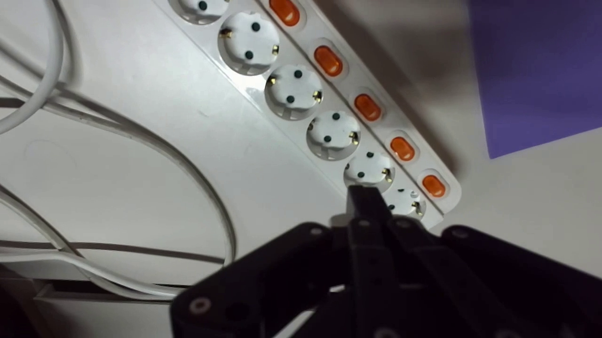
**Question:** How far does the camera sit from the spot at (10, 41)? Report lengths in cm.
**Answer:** 25.8

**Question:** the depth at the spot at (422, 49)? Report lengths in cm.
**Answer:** 25.7

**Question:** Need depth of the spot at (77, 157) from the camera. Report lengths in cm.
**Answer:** 30.3

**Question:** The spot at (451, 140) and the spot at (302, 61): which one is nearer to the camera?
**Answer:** spot at (302, 61)

